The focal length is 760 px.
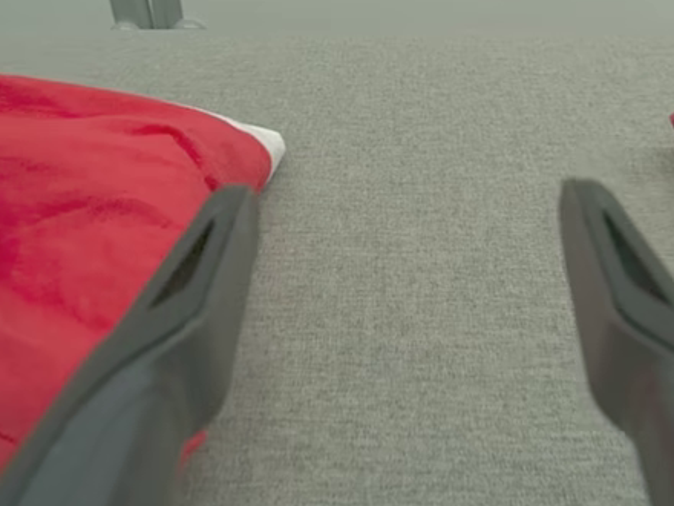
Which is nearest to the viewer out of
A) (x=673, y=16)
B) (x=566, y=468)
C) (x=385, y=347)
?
(x=566, y=468)

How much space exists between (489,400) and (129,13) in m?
0.685

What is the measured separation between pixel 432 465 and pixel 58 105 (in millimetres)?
179

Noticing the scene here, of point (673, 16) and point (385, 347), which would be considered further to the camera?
point (673, 16)

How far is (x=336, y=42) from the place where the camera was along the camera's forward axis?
0.438m

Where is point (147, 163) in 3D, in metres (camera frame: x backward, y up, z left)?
(-0.236, 0.028, 0.059)

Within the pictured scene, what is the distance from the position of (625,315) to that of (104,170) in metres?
0.182

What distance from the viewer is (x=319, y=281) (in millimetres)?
269

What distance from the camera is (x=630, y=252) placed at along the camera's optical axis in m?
0.090

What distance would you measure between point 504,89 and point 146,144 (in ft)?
0.668

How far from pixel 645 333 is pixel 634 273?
1.2 centimetres

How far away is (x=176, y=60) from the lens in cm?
41.5

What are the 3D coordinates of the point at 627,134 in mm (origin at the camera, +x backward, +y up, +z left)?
(-340, 54, -134)

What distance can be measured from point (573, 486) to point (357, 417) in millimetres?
62

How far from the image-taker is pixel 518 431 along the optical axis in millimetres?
223

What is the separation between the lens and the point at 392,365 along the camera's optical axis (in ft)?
0.793

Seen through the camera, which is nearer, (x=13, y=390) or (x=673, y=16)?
(x=13, y=390)

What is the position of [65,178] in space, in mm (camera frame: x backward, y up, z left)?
(-231, 23, 82)

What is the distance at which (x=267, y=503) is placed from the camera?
212 millimetres

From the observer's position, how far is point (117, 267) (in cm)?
21.2

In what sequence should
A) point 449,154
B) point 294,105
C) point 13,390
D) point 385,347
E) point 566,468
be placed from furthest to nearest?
point 294,105 → point 449,154 → point 385,347 → point 566,468 → point 13,390

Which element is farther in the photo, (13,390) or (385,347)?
(385,347)

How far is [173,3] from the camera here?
784mm
